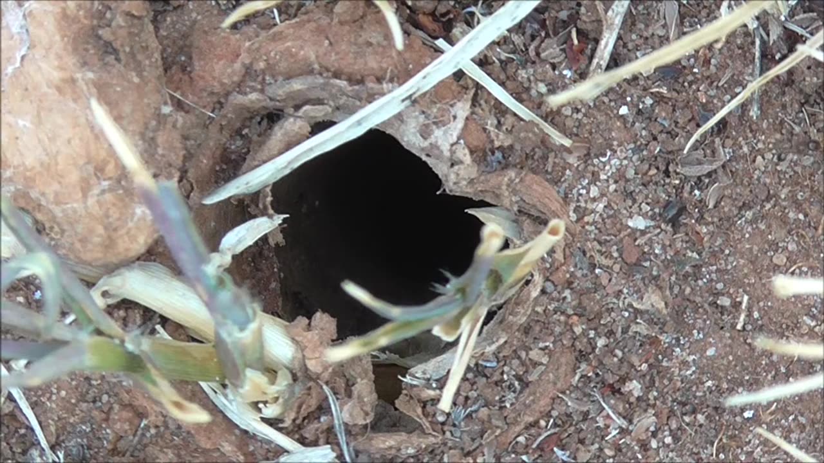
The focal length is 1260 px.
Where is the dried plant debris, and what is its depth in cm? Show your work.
Pixel: (454, 301)
Opposite edges: (330, 361), (562, 234)
Span in pixels = √((562 − 330)² + (361 − 234)²) = 264 px
True span ≈ 2.5 cm
Distance = focal length × true span / span in pixels = 1260 × 2.5 / 264 = 11.9 cm
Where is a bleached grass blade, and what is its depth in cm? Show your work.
Pixel: (185, 307)
Opposite edges: (106, 275), (296, 352)
Span in pixels = √((296 − 106)² + (352 − 275)²) = 205 px
True span ≈ 2.2 cm
Distance = focal length × true span / span in pixels = 1260 × 2.2 / 205 = 13.5 cm
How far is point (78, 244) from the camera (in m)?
0.128
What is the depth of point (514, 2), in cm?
12.9
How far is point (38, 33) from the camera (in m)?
0.122
